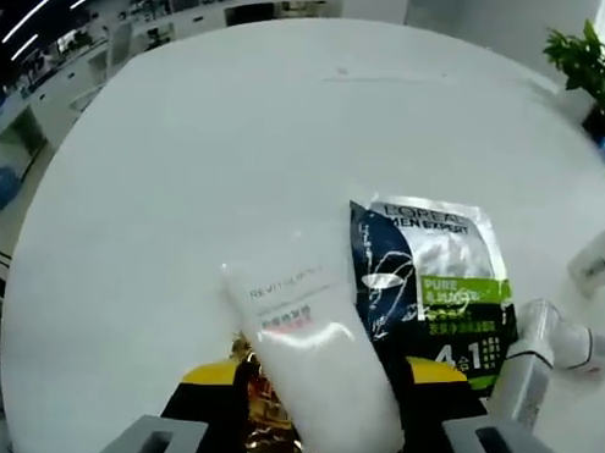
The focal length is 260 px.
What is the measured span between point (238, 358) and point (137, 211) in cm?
14.4

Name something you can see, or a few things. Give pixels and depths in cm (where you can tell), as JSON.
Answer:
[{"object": "flat sachet", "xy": [432, 287], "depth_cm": 13.6}, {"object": "potted plant", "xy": [590, 67]}, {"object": "crumpled gold packet", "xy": [267, 409], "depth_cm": 10.3}, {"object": "round white table", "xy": [169, 171], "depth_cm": 20.5}, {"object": "white tube", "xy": [315, 373], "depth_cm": 9.7}]

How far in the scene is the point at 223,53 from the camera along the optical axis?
41.3 centimetres

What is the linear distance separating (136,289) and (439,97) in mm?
407

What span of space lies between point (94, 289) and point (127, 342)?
55mm

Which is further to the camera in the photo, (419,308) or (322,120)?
(322,120)

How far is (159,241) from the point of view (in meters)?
0.164

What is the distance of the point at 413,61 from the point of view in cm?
39.2

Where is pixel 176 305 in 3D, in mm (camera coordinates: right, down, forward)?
(-76, 46, 137)

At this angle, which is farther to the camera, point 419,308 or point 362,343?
point 419,308

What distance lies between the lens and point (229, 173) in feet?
0.652

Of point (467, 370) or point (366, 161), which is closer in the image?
point (467, 370)

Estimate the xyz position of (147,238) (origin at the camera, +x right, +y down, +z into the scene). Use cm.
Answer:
(-11.4, 0.6, 16.5)

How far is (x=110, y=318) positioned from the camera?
0.428ft

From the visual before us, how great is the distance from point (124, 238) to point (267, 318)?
13.9cm

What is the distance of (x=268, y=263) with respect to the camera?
123mm

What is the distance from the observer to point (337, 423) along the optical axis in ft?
0.277

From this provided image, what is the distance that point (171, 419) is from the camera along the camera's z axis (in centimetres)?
5.6
